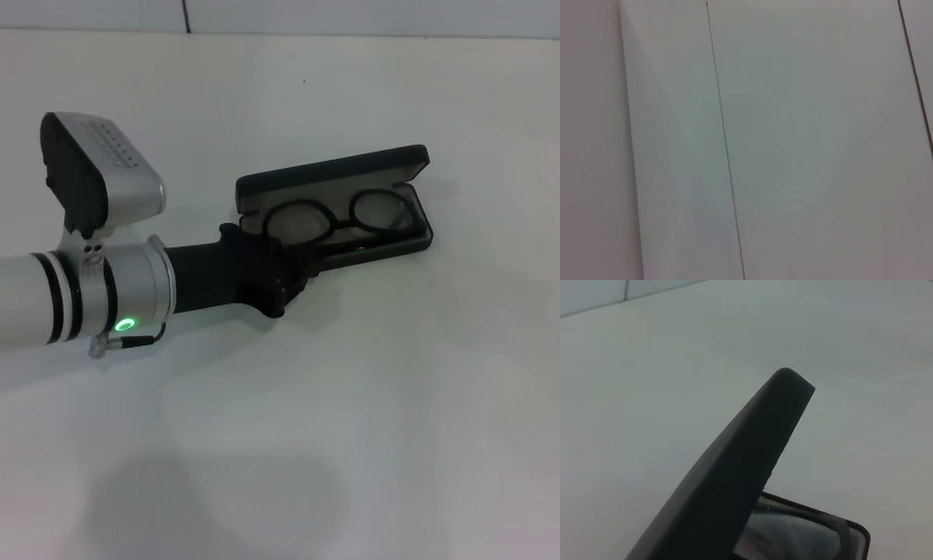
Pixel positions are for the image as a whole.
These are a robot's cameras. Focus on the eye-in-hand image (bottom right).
the lens at <790, 542> range from camera: 11.3 in
true distance the spot at <862, 423> to the lens at <790, 542>: 5.8 in
the spot at <609, 464> depth estimate: 12.5 in
estimated depth of the spot at <890, 445>: 15.6 in
measured depth of the spot at <661, 326>: 19.4 in
more remote of the spot at <862, 423> and the spot at <878, 540>: the spot at <862, 423>
camera depth of the spot at <612, 281>: 19.6 in
